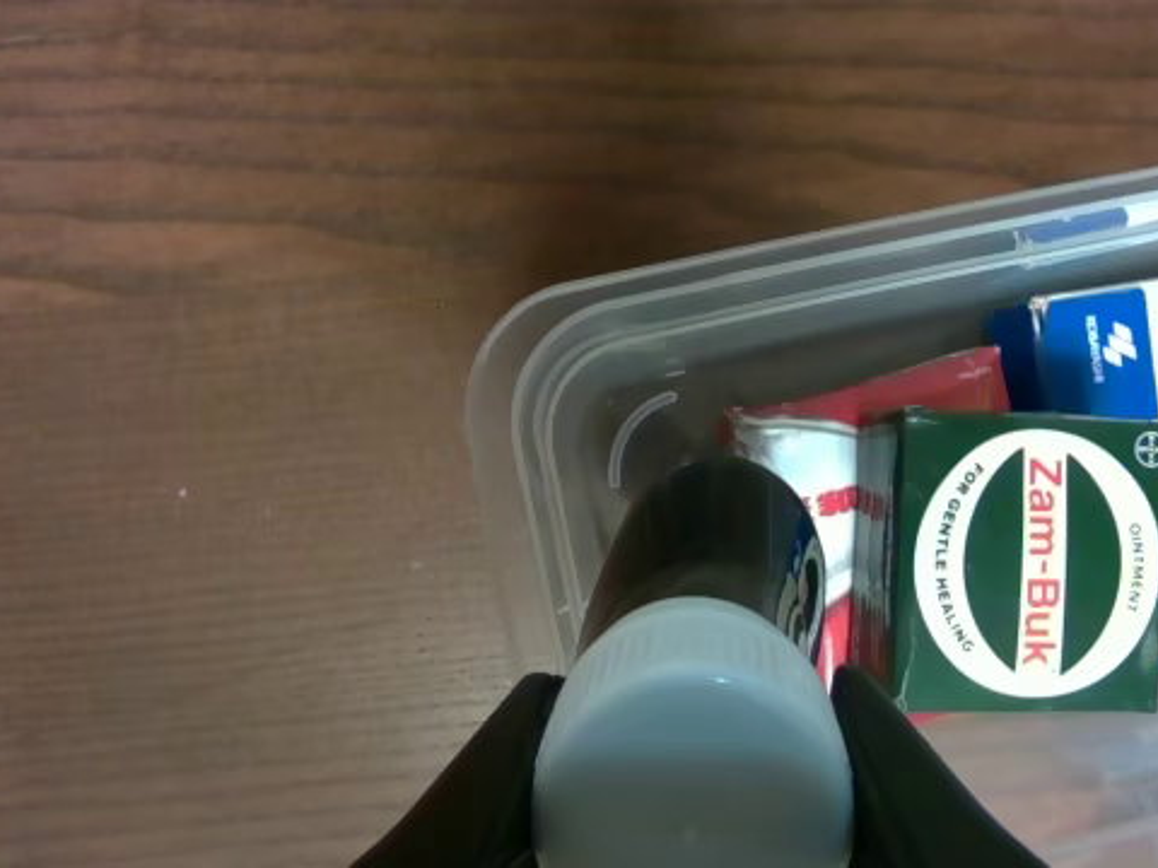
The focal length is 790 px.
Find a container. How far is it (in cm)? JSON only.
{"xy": [749, 326], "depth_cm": 22.4}
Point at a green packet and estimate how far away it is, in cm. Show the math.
Pixel: (1012, 553)
Endpoints: (1007, 711), (1018, 414)
Apparent size = √((1018 − 1007)² + (711 − 414)²) = 297 px
Actual size ≈ 6.4 cm
Depth = focal length × actual size ÷ apparent size = 790 × 6.4 ÷ 297 = 17.0 cm
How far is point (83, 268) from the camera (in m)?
0.209
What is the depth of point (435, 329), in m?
0.217
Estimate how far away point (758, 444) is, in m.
0.188
